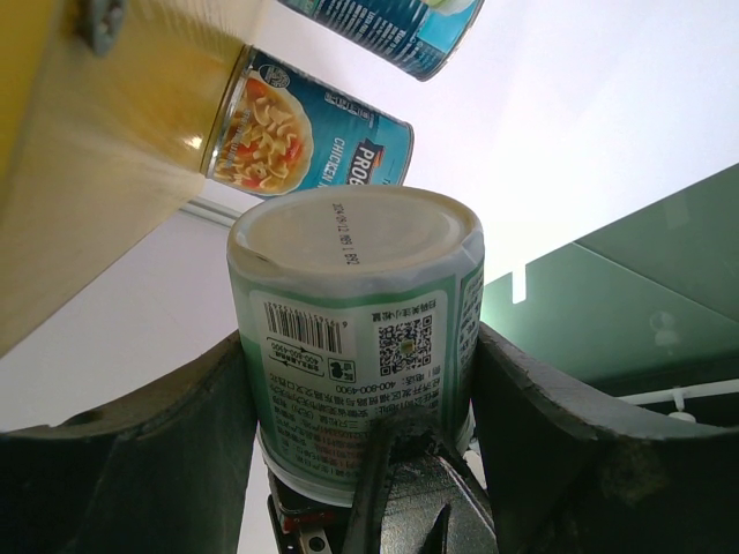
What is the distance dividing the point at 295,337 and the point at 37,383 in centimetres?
72.5

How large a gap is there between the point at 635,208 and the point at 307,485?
747 millimetres

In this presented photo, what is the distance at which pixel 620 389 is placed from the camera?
1680 millimetres

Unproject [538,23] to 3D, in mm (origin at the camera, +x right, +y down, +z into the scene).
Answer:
(171, -263, 459)

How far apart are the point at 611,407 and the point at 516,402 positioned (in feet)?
0.065

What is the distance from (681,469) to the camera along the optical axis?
1.89 inches

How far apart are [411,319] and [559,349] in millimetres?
1529

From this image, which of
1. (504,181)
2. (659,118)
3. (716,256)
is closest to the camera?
(659,118)

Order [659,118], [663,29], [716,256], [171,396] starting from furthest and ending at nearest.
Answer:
1. [716,256]
2. [659,118]
3. [663,29]
4. [171,396]

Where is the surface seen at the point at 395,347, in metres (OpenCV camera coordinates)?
(0.005, 0.014, 0.093)

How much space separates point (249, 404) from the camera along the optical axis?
12.1 centimetres

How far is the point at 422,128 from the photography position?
609mm

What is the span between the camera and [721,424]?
146.8 centimetres

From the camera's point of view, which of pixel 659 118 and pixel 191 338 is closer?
pixel 659 118

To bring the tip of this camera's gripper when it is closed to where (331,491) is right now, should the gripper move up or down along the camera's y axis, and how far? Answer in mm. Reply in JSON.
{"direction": "down", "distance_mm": 36}

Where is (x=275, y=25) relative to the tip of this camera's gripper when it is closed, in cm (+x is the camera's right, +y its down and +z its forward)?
(-10.6, -29.8, 34.5)

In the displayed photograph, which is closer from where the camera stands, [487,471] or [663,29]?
[487,471]

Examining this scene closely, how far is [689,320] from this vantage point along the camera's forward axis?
3.852 ft

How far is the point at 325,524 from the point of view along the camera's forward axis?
16.7 cm

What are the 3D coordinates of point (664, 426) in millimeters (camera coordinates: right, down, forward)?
(42, 21, 64)

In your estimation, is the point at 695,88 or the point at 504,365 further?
the point at 695,88

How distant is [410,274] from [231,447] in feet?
0.198

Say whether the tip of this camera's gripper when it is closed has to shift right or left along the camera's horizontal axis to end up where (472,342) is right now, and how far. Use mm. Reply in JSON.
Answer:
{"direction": "right", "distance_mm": 27}

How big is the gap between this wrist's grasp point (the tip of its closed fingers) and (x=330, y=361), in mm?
56

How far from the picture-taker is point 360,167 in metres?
0.270

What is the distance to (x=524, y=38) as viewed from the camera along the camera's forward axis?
47.7 centimetres

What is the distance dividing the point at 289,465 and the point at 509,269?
0.863 metres
